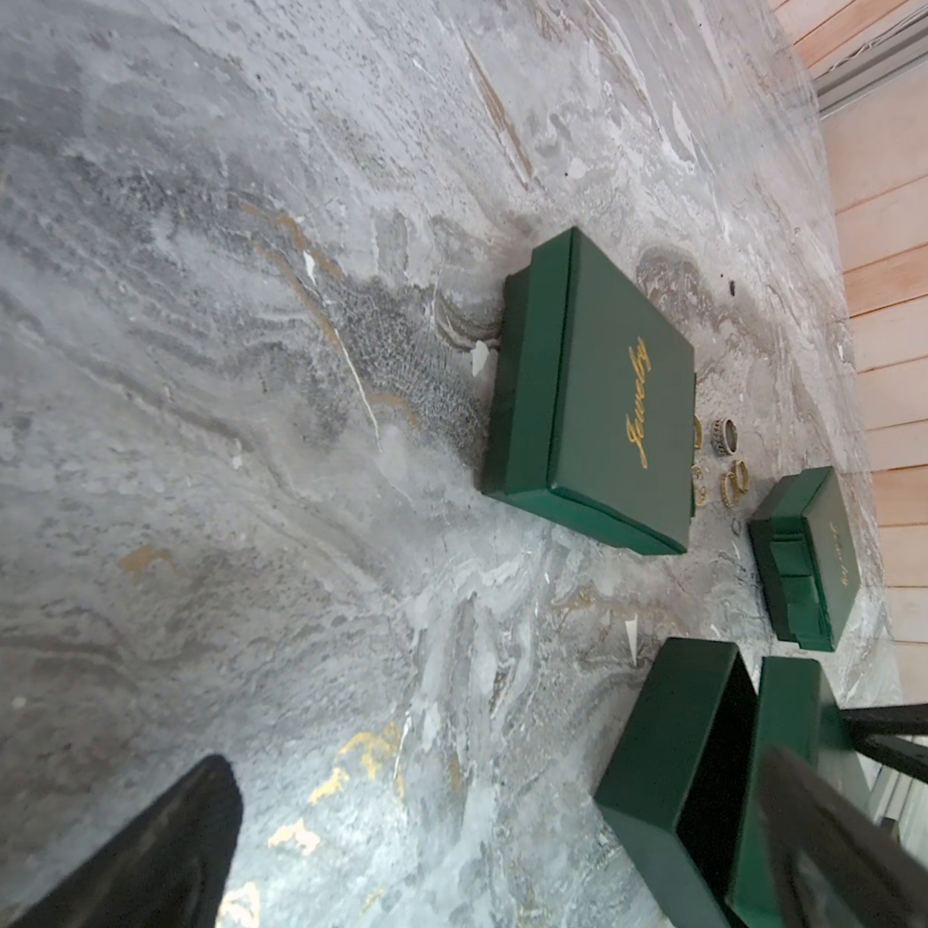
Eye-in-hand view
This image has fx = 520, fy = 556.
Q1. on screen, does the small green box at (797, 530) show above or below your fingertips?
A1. Above.

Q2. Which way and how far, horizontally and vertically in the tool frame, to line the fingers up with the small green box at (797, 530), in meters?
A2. Right by 0.175 m, down by 0.074 m.

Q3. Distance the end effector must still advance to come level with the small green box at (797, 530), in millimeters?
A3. About 195 mm.

